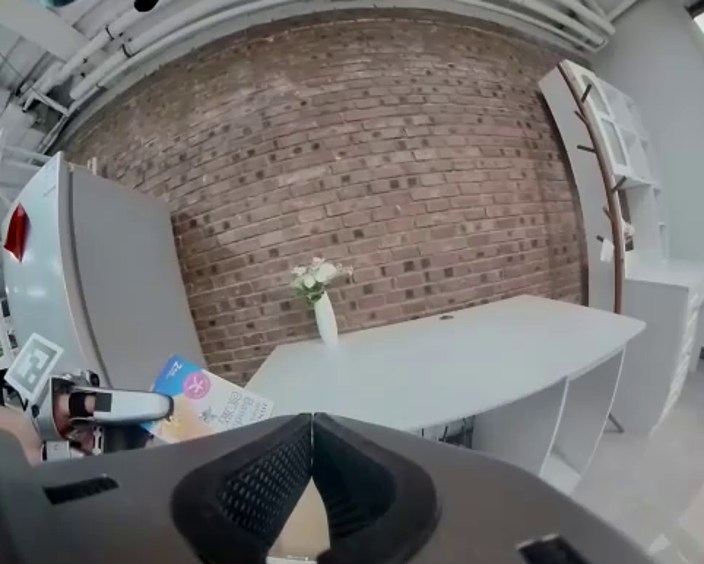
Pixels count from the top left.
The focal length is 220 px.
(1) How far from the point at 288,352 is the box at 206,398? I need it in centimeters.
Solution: 63.4
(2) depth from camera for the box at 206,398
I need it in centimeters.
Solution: 17.2
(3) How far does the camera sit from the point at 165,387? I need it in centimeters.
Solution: 16.0
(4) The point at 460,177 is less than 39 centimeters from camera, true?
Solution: Nope
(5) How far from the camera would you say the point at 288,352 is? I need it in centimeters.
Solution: 78.0
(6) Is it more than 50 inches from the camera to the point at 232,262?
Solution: Nope
